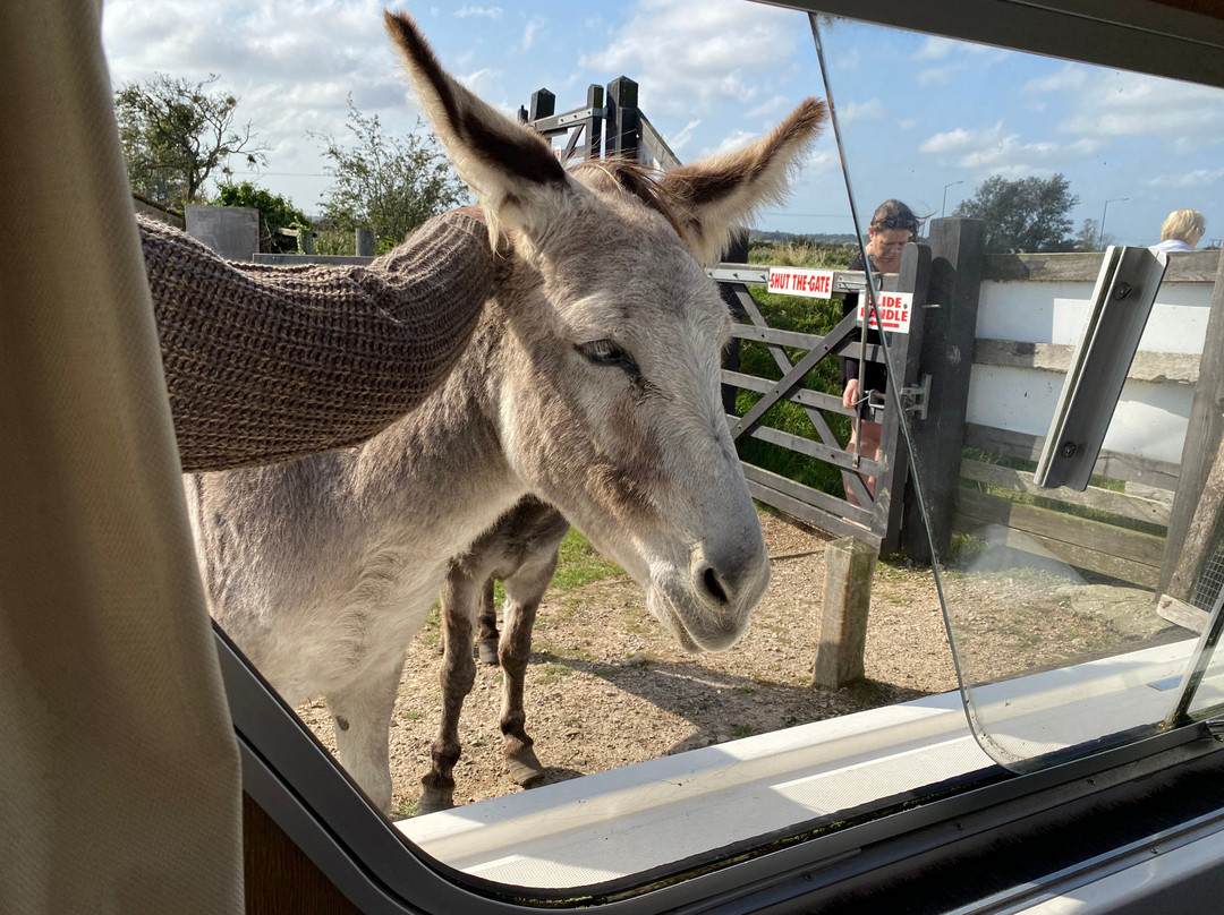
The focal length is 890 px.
camera-to-donkey at <518, 424> distance: 41.7 inches
